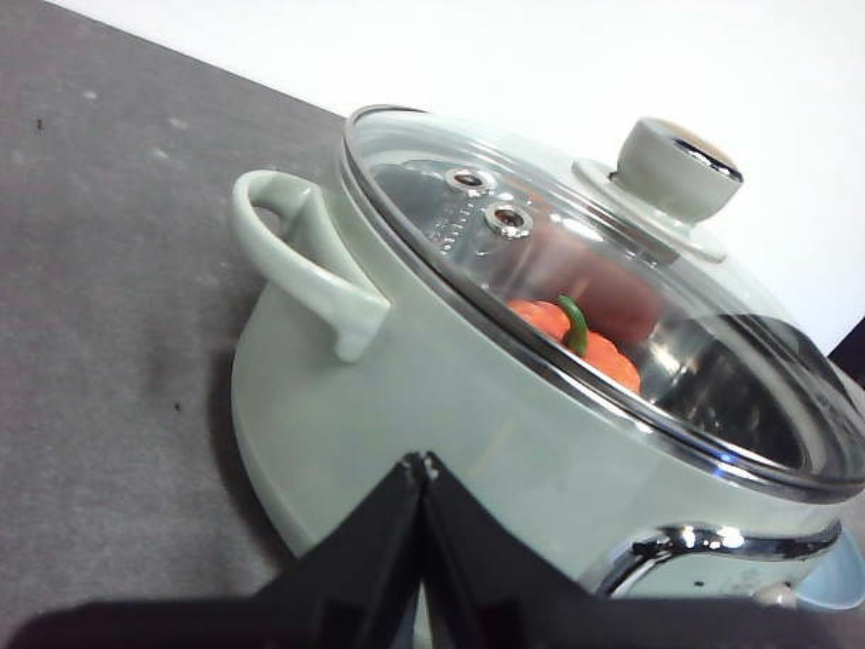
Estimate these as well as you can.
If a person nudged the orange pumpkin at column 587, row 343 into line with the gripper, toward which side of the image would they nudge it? Left.
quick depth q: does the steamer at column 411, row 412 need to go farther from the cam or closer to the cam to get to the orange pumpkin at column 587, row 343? Farther.
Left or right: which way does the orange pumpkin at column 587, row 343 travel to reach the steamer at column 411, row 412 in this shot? Left.
